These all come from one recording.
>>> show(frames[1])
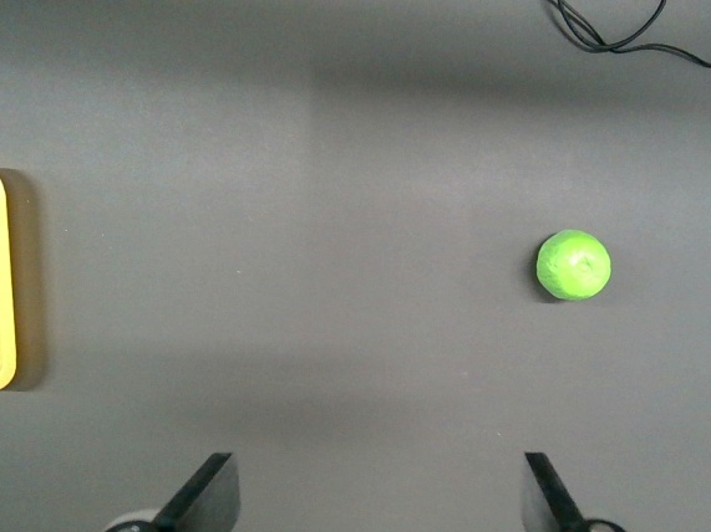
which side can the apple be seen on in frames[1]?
Right
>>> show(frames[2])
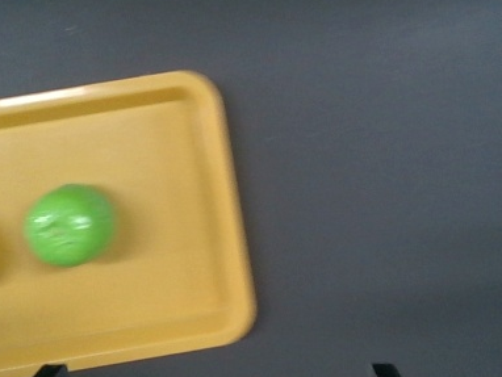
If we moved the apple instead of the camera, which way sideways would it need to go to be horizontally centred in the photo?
Right
